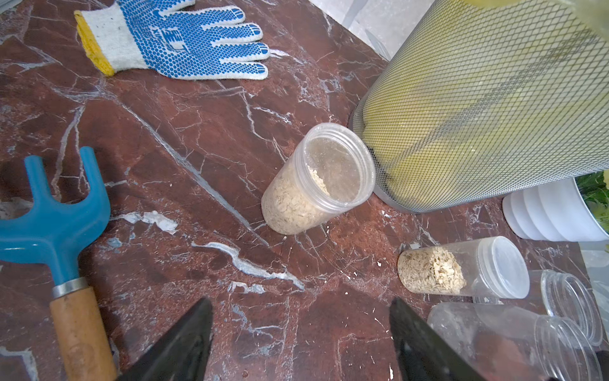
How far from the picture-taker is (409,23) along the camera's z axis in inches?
17.49

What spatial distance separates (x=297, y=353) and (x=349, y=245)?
128 millimetres

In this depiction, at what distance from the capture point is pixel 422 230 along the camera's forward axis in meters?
0.35

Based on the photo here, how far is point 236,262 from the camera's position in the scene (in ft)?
0.72

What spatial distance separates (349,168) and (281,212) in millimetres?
73

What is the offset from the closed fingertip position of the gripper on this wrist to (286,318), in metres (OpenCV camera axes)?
(-0.017, 0.076, 0.128)

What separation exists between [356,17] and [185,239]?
1.710 ft

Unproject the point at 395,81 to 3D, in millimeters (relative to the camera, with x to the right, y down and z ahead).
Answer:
(112, -123, 259)

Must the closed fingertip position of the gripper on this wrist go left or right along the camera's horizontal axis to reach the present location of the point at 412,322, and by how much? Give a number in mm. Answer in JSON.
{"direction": "right", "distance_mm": 40}

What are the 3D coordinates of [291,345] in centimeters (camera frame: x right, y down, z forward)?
(-1.1, 14.8, 21.7)

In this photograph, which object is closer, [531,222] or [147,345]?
[147,345]

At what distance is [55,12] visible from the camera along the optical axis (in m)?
0.23

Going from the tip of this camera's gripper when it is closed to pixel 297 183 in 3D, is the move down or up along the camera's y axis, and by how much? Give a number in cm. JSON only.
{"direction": "up", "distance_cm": 5.5}

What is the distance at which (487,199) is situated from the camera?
1.497 feet

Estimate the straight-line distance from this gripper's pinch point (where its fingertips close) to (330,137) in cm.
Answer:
11.8

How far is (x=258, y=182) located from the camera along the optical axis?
0.848ft

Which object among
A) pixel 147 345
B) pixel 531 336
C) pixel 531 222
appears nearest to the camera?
pixel 147 345

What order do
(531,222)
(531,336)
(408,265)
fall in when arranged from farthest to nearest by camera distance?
1. (531,222)
2. (408,265)
3. (531,336)

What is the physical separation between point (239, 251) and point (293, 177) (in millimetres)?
112

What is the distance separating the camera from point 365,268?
28.1 centimetres

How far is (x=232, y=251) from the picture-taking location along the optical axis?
0.22m

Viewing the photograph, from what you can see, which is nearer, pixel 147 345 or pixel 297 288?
pixel 147 345

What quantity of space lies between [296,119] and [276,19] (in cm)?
19.1

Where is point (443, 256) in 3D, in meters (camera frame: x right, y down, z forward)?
(0.168, 0.075, 0.254)

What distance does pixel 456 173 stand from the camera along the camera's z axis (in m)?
0.23

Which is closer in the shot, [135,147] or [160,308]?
[160,308]

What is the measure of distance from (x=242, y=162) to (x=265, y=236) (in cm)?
8.7
